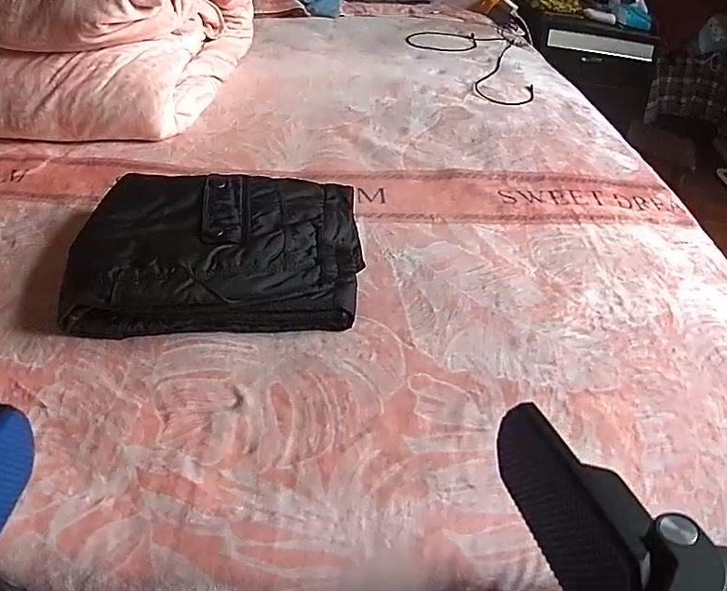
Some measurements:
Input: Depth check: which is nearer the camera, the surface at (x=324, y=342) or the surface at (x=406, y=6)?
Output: the surface at (x=324, y=342)
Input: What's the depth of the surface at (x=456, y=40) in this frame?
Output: around 56.5 inches
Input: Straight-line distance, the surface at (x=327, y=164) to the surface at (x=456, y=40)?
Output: around 31.4 inches
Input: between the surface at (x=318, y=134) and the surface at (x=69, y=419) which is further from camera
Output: the surface at (x=318, y=134)
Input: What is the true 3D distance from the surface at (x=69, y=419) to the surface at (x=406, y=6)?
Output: around 61.7 inches
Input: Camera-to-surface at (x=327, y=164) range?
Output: around 34.8 inches
